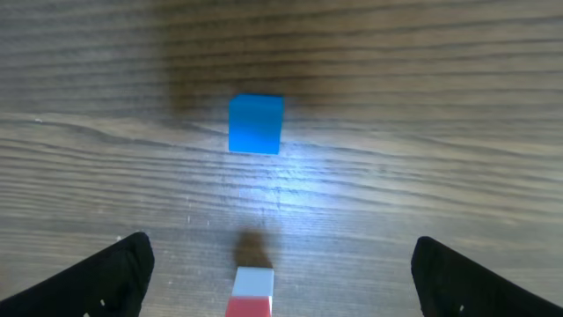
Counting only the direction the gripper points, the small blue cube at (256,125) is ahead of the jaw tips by 0.064 metres.
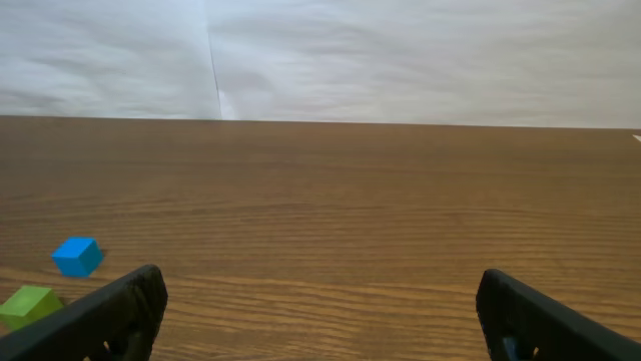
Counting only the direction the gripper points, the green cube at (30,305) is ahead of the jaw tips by 0.104 metres.
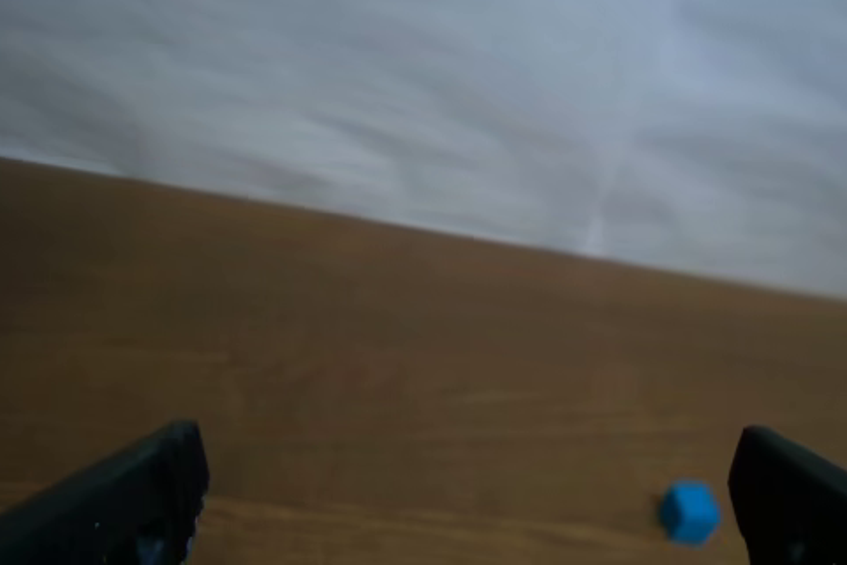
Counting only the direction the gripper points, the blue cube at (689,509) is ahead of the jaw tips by 0.199 metres.
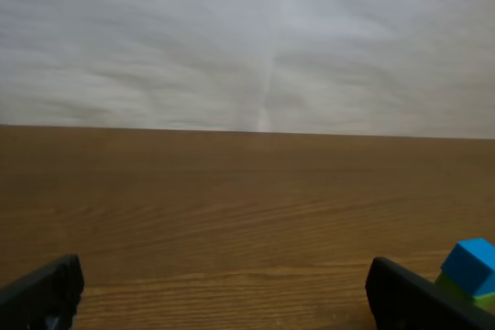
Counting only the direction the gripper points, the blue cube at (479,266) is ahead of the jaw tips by 0.085 metres.
